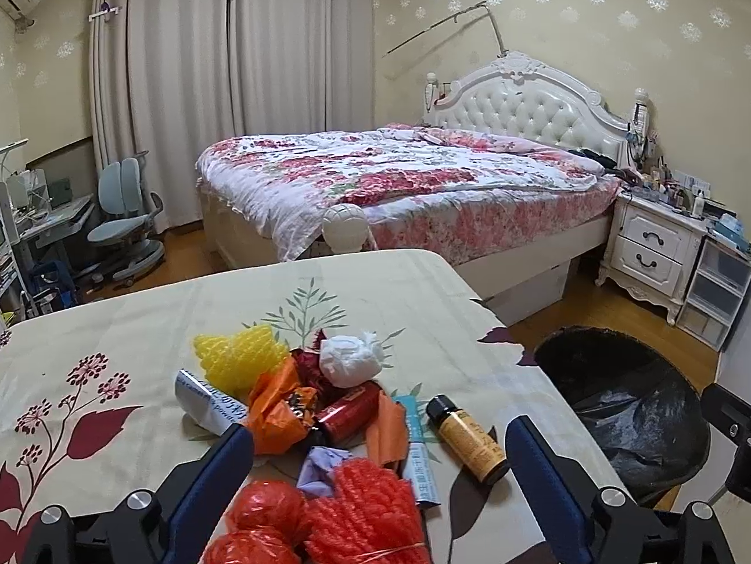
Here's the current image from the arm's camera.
**Determine whether the red can at <349, 415> is narrower than 0.04 meters. Answer yes or no.**
yes

**What distance is the black cap at <439, 407> from the camera at? Tell me briefly.**
I'd estimate 0.238 meters.

**What distance is the red can at <349, 415> from the camera at? Tell me briefly.**
Somewhere near 0.230 meters.

